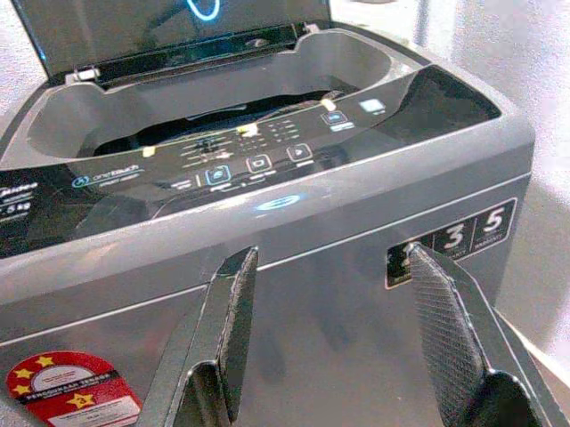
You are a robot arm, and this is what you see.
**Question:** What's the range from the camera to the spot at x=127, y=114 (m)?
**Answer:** Around 0.530 m.

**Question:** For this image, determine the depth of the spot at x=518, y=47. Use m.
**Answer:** Around 0.660 m.

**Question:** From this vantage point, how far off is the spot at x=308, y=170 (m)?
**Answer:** Around 0.269 m.

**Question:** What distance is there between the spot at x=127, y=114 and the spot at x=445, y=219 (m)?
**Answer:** Around 0.453 m.

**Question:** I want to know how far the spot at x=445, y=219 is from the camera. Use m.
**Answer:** Around 0.302 m.

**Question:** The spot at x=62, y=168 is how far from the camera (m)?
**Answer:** Around 0.296 m.

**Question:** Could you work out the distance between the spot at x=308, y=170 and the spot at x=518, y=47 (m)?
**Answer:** Around 0.622 m.

